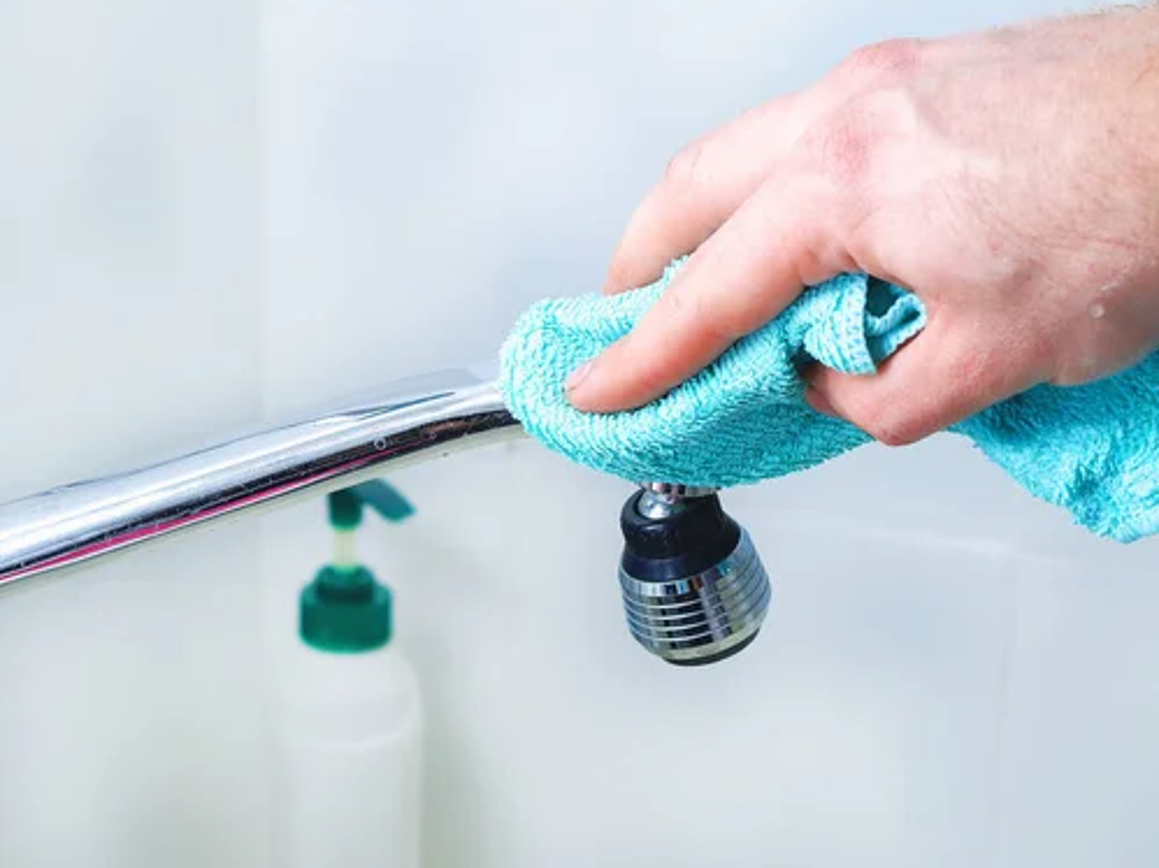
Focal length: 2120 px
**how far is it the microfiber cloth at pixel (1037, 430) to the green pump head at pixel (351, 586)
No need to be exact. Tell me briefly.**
About 46 cm apart.

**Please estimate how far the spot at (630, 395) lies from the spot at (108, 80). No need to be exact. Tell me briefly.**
Close to 39 cm.

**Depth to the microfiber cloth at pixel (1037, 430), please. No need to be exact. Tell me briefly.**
62 cm or so.

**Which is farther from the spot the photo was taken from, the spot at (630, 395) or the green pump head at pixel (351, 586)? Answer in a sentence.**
The green pump head at pixel (351, 586) is the farther one.

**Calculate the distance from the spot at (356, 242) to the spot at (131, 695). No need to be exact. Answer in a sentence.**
The distance is about 24 cm.

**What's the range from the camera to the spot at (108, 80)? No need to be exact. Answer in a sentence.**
I'd estimate 90 cm.

